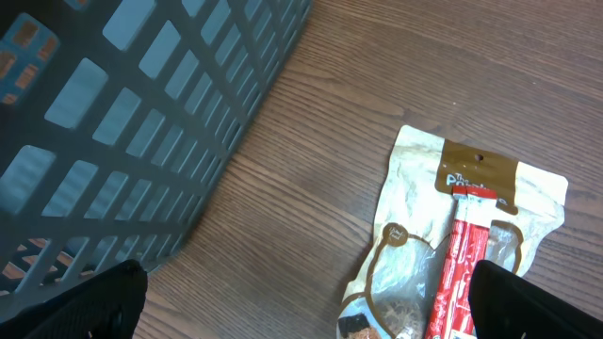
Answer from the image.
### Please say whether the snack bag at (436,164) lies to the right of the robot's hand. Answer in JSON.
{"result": true}

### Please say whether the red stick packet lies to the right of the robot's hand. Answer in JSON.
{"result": true}

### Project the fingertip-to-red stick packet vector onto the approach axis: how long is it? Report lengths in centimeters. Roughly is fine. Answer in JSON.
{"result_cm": 9}

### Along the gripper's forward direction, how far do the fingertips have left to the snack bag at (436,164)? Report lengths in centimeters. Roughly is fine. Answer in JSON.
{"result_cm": 19}

